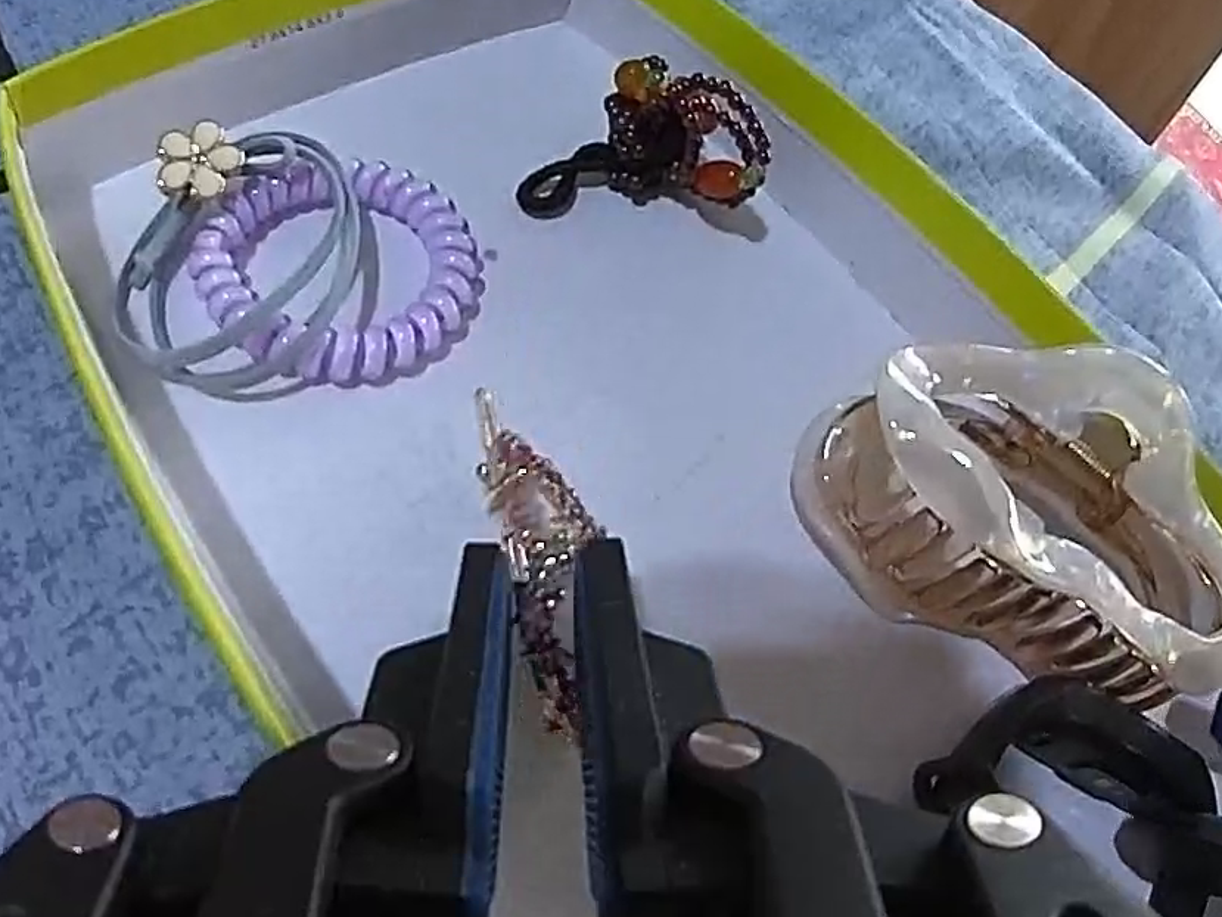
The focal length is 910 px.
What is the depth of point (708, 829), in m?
0.07
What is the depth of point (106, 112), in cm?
16.4
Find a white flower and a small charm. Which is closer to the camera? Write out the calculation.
White flower: at (193, 162), depth ≈ 15.8 cm
Small charm: at (661, 121), depth ≈ 18.1 cm
Compare the depths: 15.8 < 18.1
Answer: white flower
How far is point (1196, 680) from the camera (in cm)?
11.1
